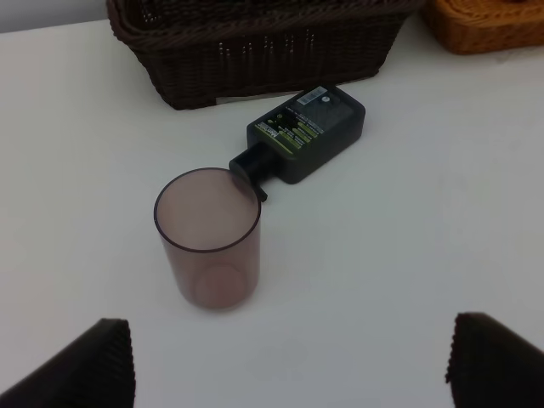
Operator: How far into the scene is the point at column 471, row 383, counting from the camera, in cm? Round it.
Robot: Somewhere near 11 centimeters.
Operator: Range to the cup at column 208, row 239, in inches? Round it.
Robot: Maybe 15 inches.
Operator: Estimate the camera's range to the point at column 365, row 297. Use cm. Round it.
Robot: The point at column 365, row 297 sits about 40 centimeters away.
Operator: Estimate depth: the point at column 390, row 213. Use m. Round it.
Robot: Roughly 0.45 meters.
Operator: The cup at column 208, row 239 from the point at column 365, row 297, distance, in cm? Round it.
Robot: It comes to 13 centimeters.
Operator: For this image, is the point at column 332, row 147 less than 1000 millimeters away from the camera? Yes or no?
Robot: Yes
